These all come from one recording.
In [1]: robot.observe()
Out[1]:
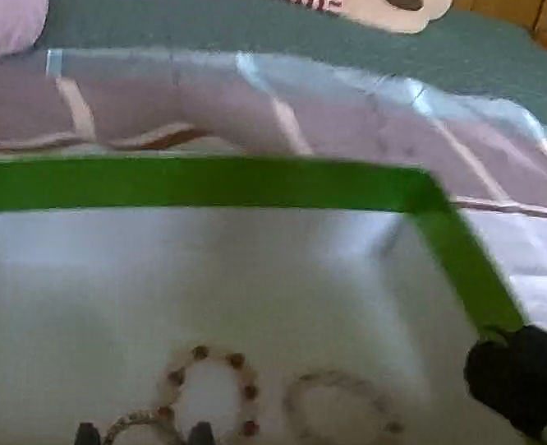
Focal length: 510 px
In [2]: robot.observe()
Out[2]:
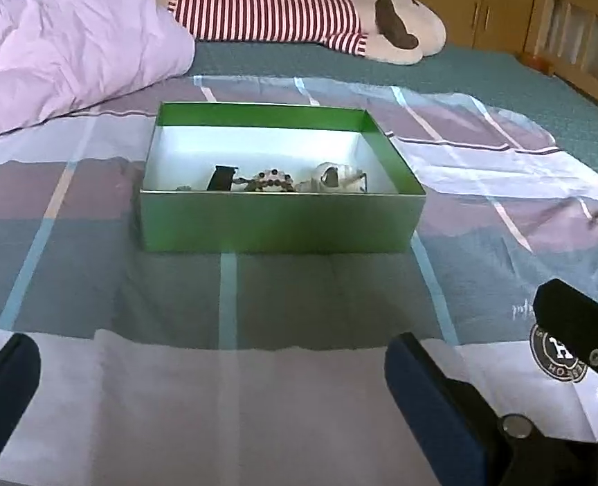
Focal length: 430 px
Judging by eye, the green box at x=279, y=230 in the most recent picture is 0.398 meters from the camera.
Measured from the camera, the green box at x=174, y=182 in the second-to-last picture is 0.254 meters away.
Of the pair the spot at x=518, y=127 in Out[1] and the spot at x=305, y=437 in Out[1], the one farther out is the spot at x=518, y=127 in Out[1].
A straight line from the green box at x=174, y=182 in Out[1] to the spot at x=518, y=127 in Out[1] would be 0.537 meters long.
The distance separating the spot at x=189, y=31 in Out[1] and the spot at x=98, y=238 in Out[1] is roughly 0.402 meters.
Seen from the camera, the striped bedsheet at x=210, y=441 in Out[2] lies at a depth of 0.264 meters.
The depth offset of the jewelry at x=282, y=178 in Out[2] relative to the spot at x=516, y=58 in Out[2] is -0.925 meters.
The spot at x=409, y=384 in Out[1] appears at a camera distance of 0.263 meters.
